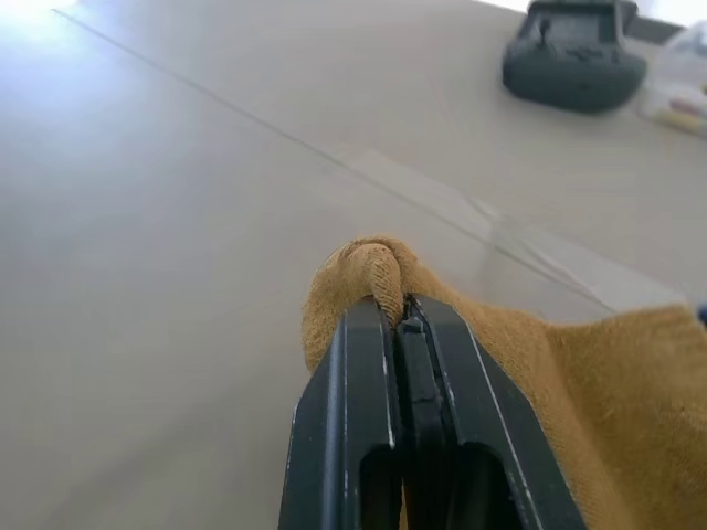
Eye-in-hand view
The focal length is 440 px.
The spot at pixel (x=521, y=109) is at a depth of 13 in.
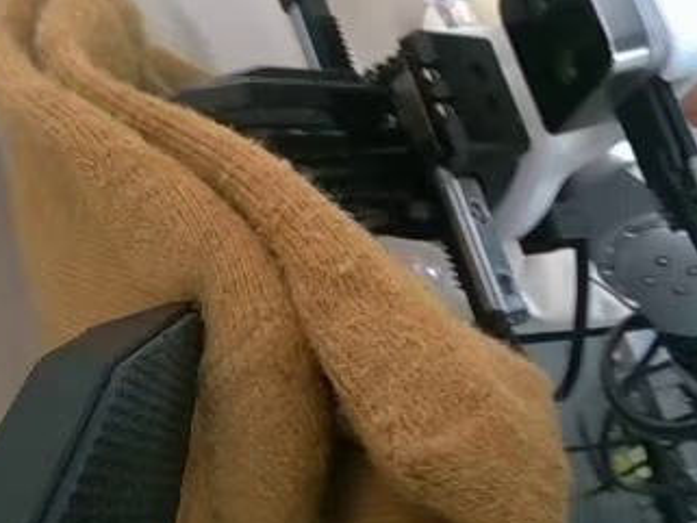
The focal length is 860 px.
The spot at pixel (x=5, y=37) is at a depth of 6 in.
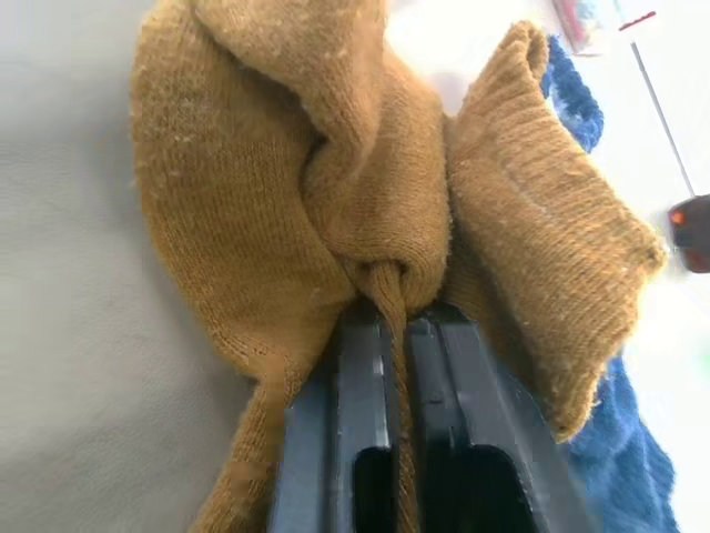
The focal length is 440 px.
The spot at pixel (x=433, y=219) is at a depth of 3 in.
